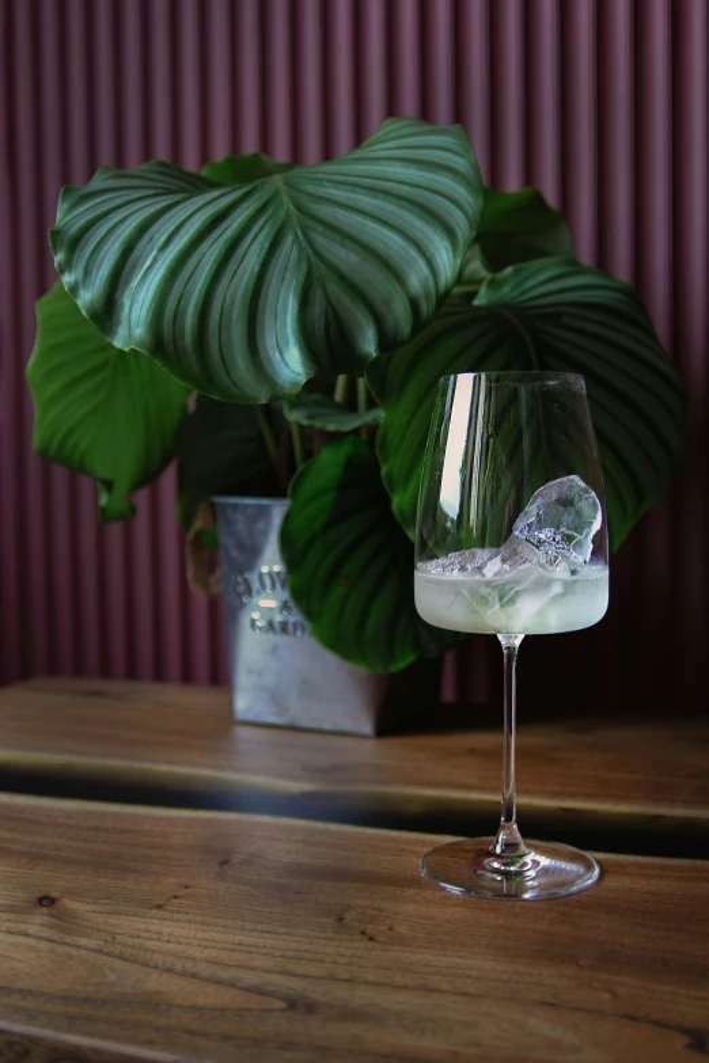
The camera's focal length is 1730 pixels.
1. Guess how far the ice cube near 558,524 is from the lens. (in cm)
approximately 71.3 cm
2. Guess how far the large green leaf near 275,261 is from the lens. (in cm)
approximately 78.4 cm
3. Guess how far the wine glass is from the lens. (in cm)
approximately 70.8 cm
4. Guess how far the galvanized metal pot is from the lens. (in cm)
approximately 98.7 cm
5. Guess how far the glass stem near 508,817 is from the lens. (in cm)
approximately 74.9 cm
